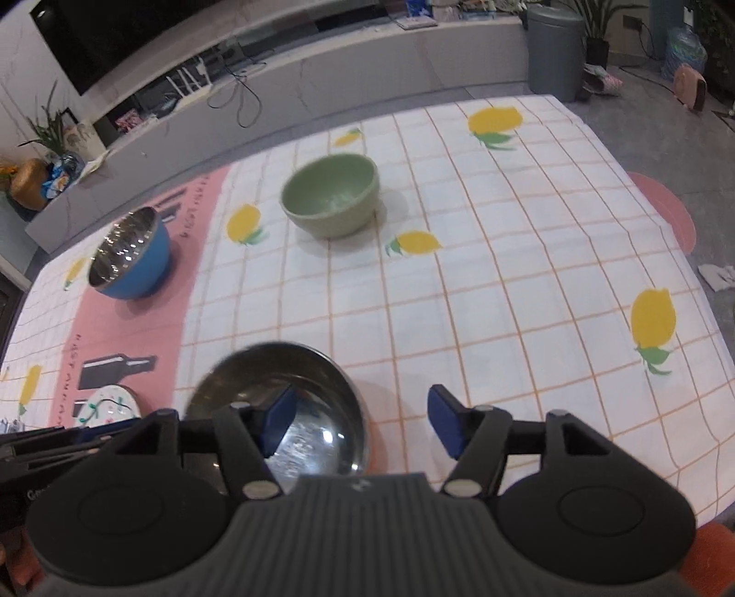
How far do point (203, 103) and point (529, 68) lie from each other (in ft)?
4.71

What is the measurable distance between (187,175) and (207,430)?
1.73 meters

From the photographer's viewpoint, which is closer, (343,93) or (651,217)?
(651,217)

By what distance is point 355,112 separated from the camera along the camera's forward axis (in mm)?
1312

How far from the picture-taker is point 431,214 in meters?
0.33

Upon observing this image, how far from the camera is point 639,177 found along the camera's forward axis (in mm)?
512

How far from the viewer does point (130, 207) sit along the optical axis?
4.905 feet

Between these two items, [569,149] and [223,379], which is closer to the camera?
[223,379]

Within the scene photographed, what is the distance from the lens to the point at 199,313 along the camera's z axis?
344 millimetres

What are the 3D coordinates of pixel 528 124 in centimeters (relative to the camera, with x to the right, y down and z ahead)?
(22.5, -25.1, 37.9)

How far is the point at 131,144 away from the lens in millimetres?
1275

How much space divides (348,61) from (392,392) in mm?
1400

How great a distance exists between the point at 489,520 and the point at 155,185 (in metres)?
1.96

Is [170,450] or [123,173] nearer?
[170,450]

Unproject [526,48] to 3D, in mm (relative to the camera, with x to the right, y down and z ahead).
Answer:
(714, -1140, 1057)

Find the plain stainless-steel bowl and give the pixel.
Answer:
[323,417]

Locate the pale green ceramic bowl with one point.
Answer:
[331,202]

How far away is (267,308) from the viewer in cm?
32.2

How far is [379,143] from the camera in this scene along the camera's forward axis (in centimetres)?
42.3
